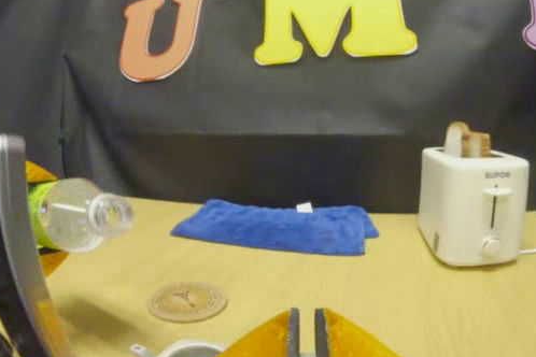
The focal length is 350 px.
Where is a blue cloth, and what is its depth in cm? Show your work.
Pixel: (326, 231)
Edge pixels: (181, 222), (377, 232)
Apparent size = sqrt((377 - 181)^2 + (232 - 222)^2) = 196 px
True size ≈ 37.8 cm
Distance = focal length * true size / apparent size = 350 * 37.8 / 196 = 67.5 cm
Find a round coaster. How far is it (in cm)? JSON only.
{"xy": [187, 301], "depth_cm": 37.9}
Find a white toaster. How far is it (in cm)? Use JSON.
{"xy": [475, 188], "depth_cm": 41.7}
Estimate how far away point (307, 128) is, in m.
0.749
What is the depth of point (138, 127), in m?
0.919
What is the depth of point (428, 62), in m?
0.626
